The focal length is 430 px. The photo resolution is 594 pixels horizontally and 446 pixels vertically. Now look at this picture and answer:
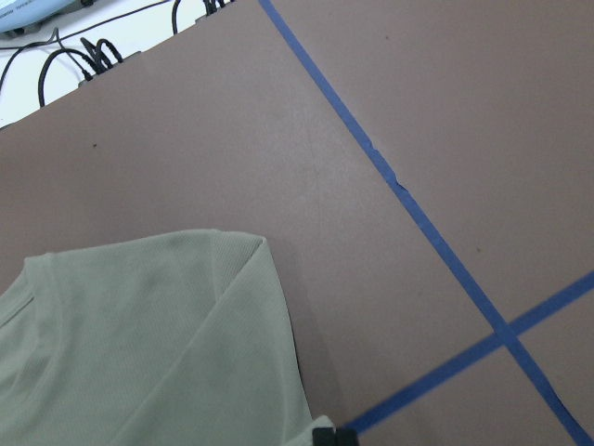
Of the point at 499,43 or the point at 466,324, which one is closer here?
the point at 466,324

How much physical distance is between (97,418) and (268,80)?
317mm

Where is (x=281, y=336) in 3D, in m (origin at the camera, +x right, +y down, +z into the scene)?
(-0.012, 0.085, 0.316)

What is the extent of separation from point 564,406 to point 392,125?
0.786 feet

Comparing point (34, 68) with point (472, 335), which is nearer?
point (472, 335)

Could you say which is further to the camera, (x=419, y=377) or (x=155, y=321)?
(x=155, y=321)

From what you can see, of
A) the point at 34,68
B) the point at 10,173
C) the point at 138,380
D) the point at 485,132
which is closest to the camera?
the point at 138,380

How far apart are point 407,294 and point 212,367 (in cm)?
15.3

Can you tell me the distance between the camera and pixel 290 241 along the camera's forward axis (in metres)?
0.34

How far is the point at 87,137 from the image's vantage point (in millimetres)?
417

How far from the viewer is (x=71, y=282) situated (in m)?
0.36

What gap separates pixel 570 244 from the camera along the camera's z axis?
31.0 cm

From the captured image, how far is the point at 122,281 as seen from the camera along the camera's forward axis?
1.161ft

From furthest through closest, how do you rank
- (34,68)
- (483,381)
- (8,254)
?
(34,68) → (8,254) → (483,381)

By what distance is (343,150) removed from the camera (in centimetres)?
36.8

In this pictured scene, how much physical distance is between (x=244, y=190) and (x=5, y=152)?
0.26m

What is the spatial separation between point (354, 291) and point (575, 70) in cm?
26.7

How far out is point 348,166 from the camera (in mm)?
361

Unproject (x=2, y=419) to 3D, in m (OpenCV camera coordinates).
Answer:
(-0.226, 0.151, 0.326)

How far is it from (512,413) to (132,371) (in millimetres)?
268

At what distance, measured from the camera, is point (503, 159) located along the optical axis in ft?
1.12

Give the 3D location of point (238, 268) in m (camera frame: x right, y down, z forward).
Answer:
(-0.047, 0.037, 0.339)

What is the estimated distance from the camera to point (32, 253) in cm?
37.8
